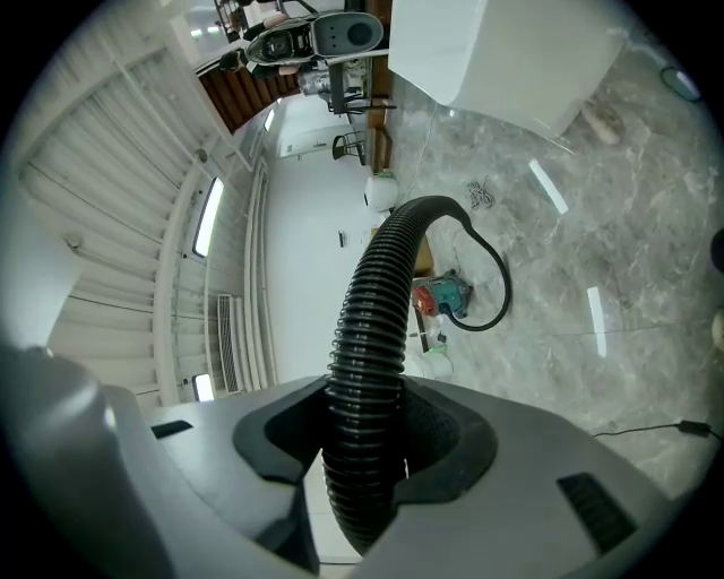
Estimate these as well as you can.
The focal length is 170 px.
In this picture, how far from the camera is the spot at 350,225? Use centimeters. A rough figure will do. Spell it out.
two hundred ninety-two centimetres
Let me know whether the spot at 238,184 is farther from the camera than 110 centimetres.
yes
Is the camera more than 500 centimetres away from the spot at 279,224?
no
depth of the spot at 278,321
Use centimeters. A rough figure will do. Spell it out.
two hundred fifty-seven centimetres
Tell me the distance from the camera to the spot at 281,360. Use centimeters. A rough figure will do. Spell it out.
two hundred forty-four centimetres
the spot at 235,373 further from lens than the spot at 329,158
no
